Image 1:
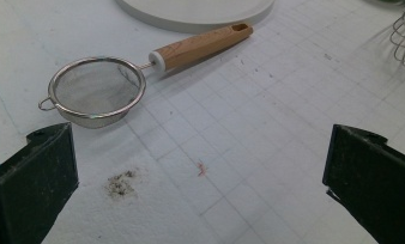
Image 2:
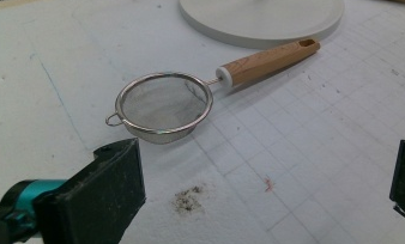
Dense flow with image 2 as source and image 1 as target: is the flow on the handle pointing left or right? left
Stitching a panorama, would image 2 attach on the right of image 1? no
